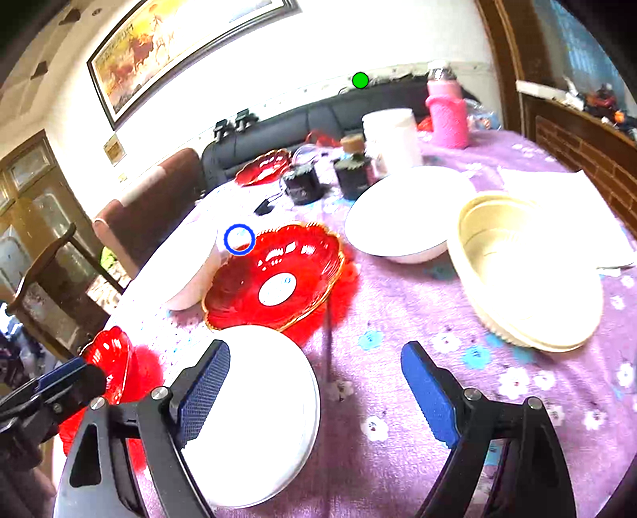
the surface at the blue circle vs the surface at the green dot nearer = The surface at the blue circle.
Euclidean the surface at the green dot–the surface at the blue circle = 146.2 cm.
